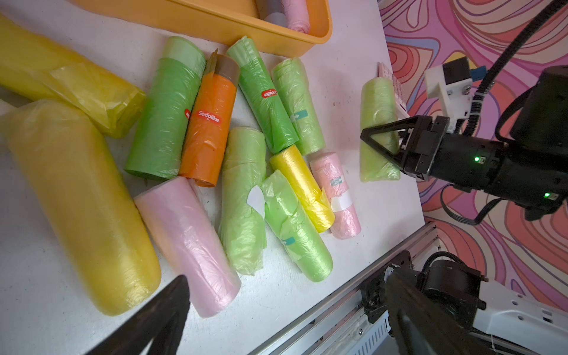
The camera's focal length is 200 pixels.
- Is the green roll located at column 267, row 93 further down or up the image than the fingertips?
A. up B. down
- A
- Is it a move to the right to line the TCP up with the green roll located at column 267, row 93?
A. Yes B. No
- B
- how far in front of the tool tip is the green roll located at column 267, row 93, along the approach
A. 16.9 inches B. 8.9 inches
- B
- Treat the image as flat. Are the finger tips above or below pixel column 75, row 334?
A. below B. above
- B
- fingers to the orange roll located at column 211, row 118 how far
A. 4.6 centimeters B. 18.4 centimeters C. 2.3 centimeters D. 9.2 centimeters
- B
